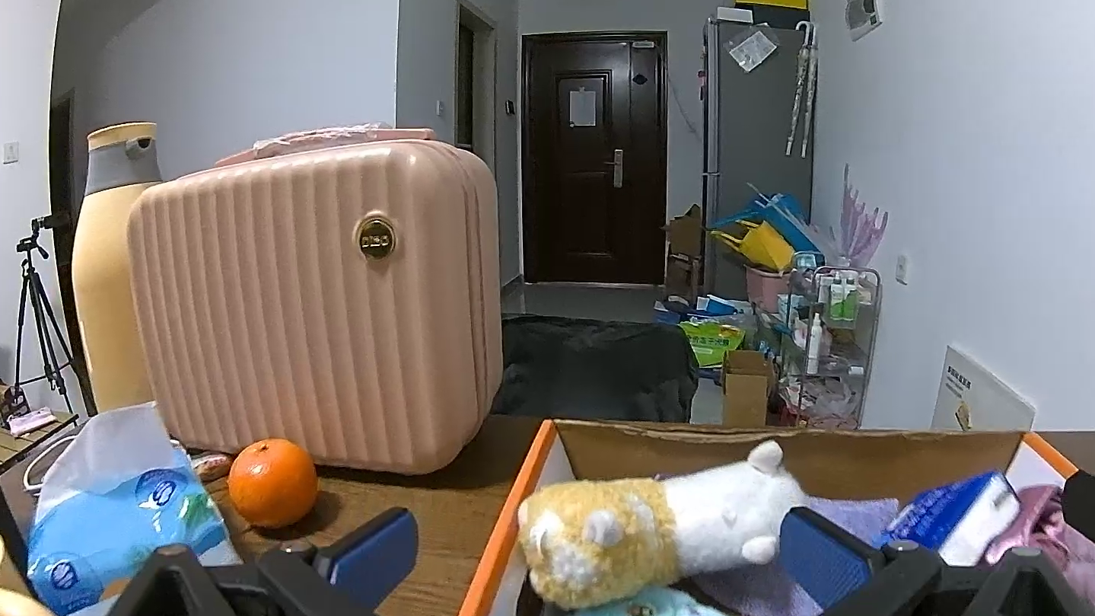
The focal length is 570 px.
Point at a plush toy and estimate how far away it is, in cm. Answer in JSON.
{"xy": [593, 543], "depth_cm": 20.8}
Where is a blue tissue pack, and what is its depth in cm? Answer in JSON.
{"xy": [956, 518], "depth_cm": 20.8}
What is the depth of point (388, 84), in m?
2.256
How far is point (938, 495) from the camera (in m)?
0.239
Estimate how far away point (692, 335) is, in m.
2.588
